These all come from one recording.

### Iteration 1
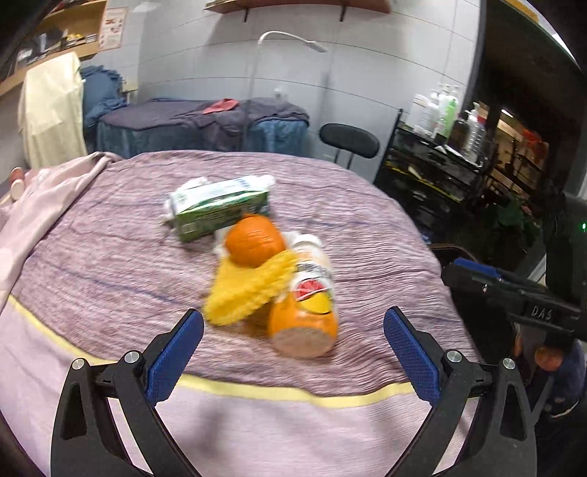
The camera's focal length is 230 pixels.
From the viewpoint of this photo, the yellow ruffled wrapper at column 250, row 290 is 179mm away.
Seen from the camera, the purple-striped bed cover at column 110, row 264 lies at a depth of 204mm.
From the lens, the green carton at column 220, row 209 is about 239mm away.
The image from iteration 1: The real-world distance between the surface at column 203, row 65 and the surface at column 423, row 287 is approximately 2013mm.

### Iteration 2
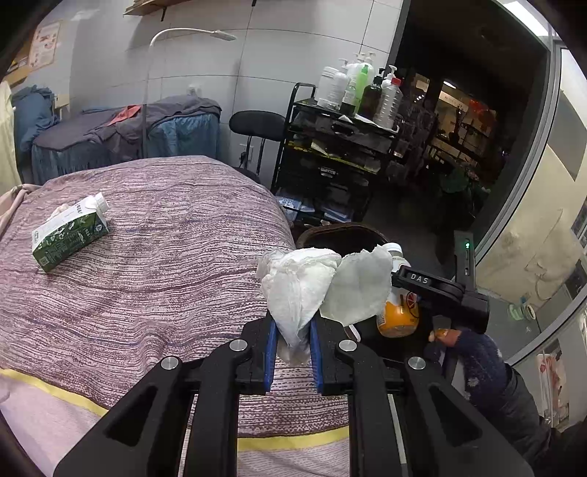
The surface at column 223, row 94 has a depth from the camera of 1019mm.
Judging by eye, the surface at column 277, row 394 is 141mm from the camera.
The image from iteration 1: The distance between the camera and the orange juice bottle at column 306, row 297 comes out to 180mm.
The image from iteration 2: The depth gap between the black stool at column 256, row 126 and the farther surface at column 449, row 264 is 519mm.
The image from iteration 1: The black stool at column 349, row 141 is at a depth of 974mm.
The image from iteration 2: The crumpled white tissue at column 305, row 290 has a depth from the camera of 99mm.
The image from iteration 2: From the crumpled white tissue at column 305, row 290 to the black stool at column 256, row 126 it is 1008mm.
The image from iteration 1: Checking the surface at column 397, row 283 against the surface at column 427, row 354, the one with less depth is the surface at column 427, row 354.
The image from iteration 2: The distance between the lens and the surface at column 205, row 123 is 861mm.
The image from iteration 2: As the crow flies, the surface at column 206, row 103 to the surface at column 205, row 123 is 158mm.
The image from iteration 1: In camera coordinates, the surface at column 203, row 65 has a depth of 1253mm.
